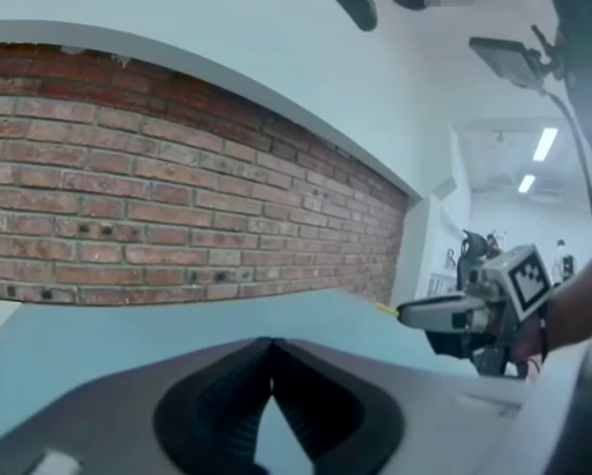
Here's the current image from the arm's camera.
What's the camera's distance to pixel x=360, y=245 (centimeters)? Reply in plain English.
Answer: The depth is 114.6cm.
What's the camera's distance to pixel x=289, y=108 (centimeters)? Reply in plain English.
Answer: About 58.5cm.
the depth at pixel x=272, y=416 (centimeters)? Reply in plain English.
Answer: Roughly 25.7cm from the viewpoint.
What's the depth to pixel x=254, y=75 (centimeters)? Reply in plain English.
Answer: 44.8cm from the camera.
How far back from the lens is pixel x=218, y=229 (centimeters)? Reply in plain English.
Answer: It's roughly 58.4cm from the lens.
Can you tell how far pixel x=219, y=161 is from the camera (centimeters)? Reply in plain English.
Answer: Estimated at 55.7cm.
